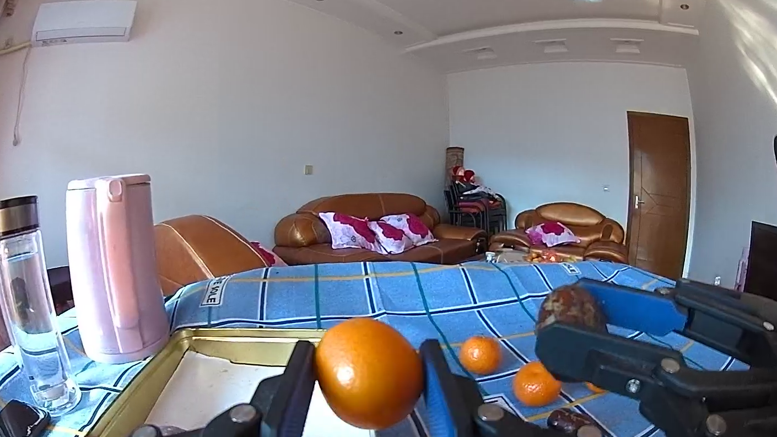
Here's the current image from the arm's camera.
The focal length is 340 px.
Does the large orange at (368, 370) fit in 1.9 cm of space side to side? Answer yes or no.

No

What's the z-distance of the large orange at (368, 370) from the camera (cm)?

9.7 cm

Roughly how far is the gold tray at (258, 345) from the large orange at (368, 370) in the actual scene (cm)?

26.9 cm

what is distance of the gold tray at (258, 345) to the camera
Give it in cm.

33.4 cm

